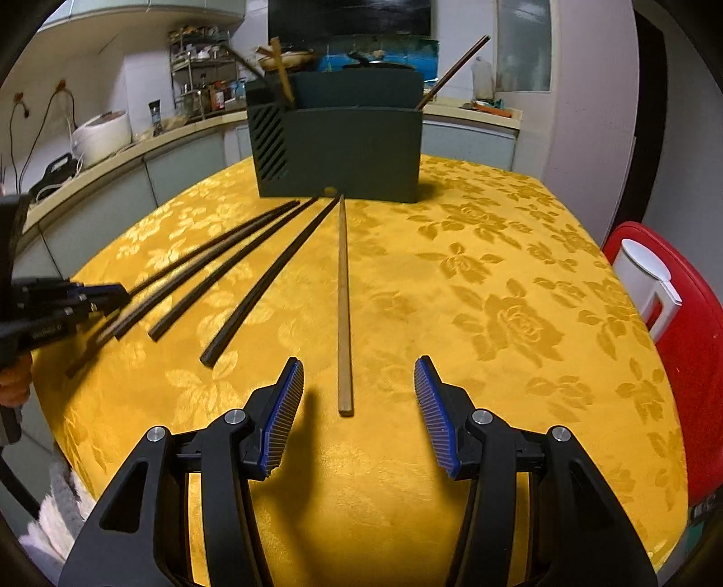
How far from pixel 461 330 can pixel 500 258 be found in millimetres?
105

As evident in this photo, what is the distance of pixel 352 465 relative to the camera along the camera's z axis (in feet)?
0.349

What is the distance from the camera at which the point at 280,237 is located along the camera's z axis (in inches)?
9.97

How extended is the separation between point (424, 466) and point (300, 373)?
0.230 feet

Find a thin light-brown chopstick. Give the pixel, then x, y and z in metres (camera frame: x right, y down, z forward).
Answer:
(345, 298), at (-0.009, 0.001, 0.188)

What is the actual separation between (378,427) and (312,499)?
46 millimetres

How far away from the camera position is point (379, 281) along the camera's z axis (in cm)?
20.2

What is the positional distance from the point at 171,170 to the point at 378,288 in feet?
3.247

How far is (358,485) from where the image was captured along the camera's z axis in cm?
9.9

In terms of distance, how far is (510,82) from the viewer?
2.548 ft

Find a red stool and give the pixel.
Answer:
(678, 343)

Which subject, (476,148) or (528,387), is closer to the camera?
(528,387)

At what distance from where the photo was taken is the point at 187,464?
62mm

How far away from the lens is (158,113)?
798 millimetres

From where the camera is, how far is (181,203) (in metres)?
0.360

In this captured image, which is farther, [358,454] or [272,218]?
[272,218]

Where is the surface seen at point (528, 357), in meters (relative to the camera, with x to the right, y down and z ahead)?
(0.105, 0.038, 0.146)

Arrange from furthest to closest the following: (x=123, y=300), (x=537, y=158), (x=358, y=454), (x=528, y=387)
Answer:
(x=537, y=158) → (x=123, y=300) → (x=528, y=387) → (x=358, y=454)

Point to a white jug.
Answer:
[646,280]

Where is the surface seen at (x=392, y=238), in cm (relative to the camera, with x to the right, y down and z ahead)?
(3.1, -5.3, 24.9)
